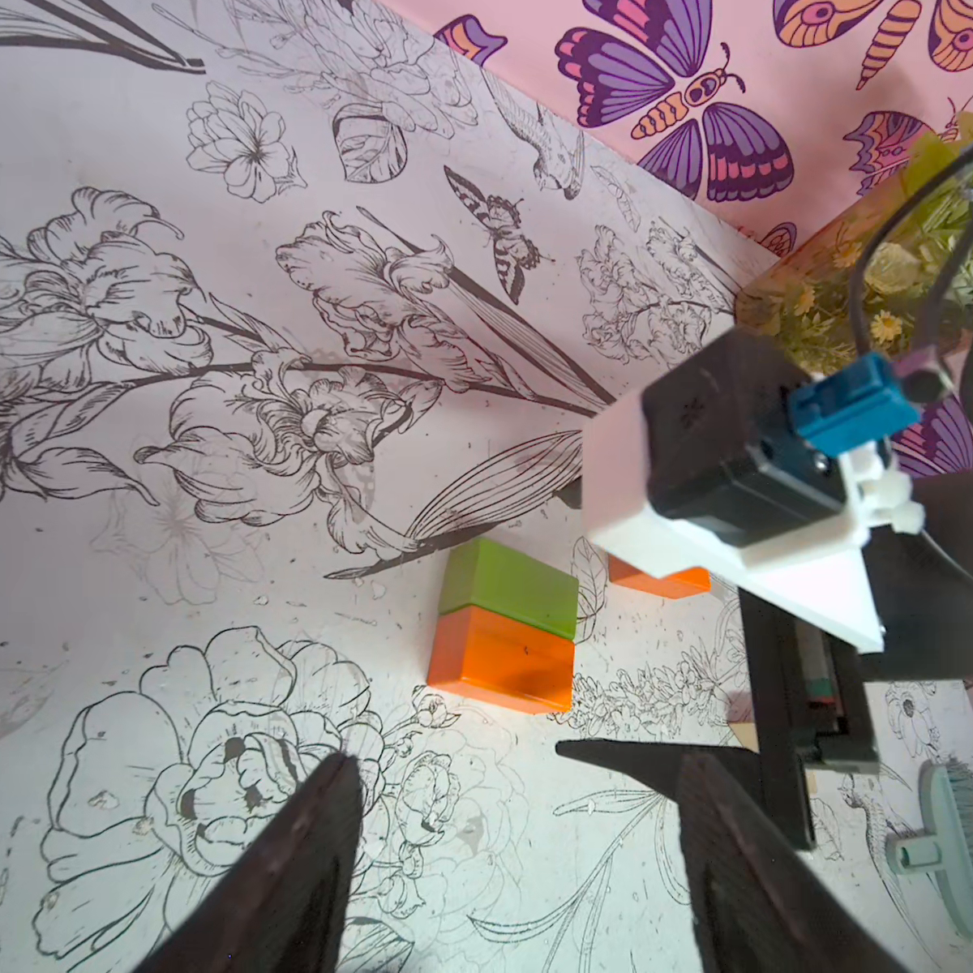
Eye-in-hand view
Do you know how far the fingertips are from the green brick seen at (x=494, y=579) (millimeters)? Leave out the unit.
153
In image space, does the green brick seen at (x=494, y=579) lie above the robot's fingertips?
yes
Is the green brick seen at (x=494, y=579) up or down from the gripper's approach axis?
down
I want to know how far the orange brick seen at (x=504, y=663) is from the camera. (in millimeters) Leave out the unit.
236
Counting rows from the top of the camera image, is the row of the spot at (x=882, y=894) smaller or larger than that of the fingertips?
larger
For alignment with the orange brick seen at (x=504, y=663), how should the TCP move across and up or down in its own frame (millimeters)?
left 9 / down 85
